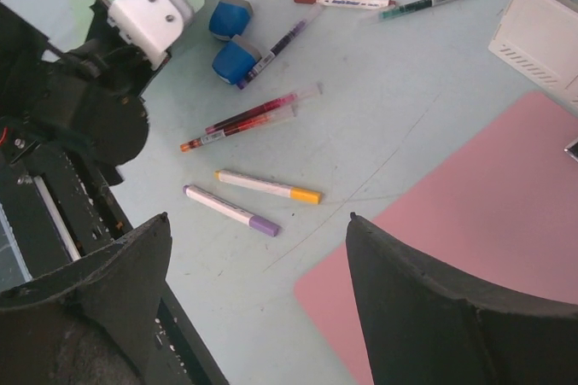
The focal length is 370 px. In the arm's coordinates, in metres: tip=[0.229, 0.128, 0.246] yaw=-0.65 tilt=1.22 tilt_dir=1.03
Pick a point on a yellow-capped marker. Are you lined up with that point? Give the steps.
Yellow-capped marker: at (268, 186)
Where the gripper would land if lowered straight down: (325, 266)
Offset right in the picture ~ -0.056 m
Offset up in the picture ~ 0.085 m
Picture right, in the arm's axes = (cos(yaw), sin(yaw)) = (cos(-0.65), sin(-0.65)) = (0.796, -0.605)
Picture up, in the arm's axes = (-sin(yaw), cos(yaw)) = (0.605, 0.796)
Move = offset right * picture right + offset up * picture up = -0.056 * (0.796, -0.605) + 0.085 * (0.605, 0.796) = (0.007, 0.102) m
Goal = tip + move = (0.229, 0.128) + (0.007, 0.102) = (0.236, 0.230) m
Distance to move = sqrt(0.007**2 + 0.102**2) = 0.102 m
Lined up (within 0.02 m)? 0.102 >= 0.02, so no
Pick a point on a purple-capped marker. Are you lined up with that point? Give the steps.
Purple-capped marker: at (232, 210)
Where the gripper would land if lowered straight down: (325, 266)
Offset right in the picture ~ -0.097 m
Offset up in the picture ~ 0.062 m
Picture right, in the arm's axes = (cos(yaw), sin(yaw)) = (cos(-0.65), sin(-0.65)) = (0.796, -0.605)
Picture up, in the arm's axes = (-sin(yaw), cos(yaw)) = (0.605, 0.796)
Move = offset right * picture right + offset up * picture up = -0.097 * (0.796, -0.605) + 0.062 * (0.605, 0.796) = (-0.040, 0.108) m
Goal = tip + move = (0.229, 0.128) + (-0.040, 0.108) = (0.189, 0.236) m
Distance to move = sqrt((-0.040)**2 + 0.108**2) = 0.115 m
Lined up (within 0.02 m)? 0.115 >= 0.02, so no
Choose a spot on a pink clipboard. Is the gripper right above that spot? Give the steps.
Pink clipboard: at (494, 258)
Where the gripper would land if lowered straight down: (325, 266)
Offset right in the picture ~ 0.152 m
Offset up in the picture ~ 0.004 m
Picture right, in the arm's axes = (cos(yaw), sin(yaw)) = (cos(-0.65), sin(-0.65)) = (0.796, -0.605)
Picture up, in the arm's axes = (-sin(yaw), cos(yaw)) = (0.605, 0.796)
Move = offset right * picture right + offset up * picture up = 0.152 * (0.796, -0.605) + 0.004 * (0.605, 0.796) = (0.123, -0.089) m
Goal = tip + move = (0.229, 0.128) + (0.123, -0.089) = (0.352, 0.039) m
Distance to move = sqrt(0.123**2 + (-0.089)**2) = 0.152 m
Lined up (within 0.02 m)? 0.152 >= 0.02, so no
